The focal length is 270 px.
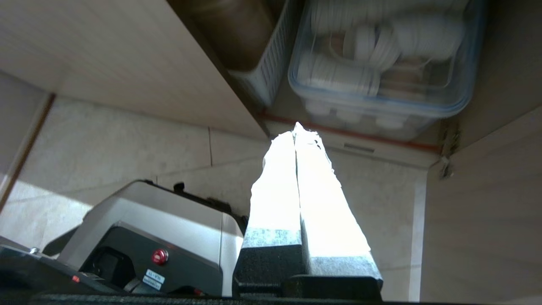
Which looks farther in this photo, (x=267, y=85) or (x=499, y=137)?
(x=267, y=85)

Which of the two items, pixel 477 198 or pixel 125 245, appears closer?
pixel 477 198

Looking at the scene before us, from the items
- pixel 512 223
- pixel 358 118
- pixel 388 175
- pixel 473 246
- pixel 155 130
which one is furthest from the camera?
pixel 155 130

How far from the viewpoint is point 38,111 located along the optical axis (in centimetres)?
98.5

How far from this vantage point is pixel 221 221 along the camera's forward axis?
514mm

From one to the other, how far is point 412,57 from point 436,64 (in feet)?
0.158

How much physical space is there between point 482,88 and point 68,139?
119.0 cm

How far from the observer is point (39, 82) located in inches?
32.17

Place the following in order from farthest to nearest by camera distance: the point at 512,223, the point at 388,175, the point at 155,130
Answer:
the point at 155,130, the point at 388,175, the point at 512,223

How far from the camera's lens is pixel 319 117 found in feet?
2.088

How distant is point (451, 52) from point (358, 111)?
7.98 inches

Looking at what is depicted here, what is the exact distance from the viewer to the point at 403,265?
65.0cm

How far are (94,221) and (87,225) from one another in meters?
0.019

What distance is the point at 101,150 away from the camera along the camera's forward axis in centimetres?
92.1

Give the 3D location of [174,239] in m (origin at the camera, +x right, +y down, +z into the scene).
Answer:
(-0.186, 0.163, 0.520)

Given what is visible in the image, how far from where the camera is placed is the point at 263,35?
21.97 inches

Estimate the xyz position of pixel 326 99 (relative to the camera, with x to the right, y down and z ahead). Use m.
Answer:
(0.100, -0.099, 0.500)

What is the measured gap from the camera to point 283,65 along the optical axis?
68.1 centimetres

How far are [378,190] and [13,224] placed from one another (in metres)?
1.179

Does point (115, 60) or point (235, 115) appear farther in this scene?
point (235, 115)

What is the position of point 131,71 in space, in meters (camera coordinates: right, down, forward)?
(-0.262, -0.152, 0.503)

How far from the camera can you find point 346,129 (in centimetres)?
65.1

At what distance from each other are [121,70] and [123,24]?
20.1 centimetres
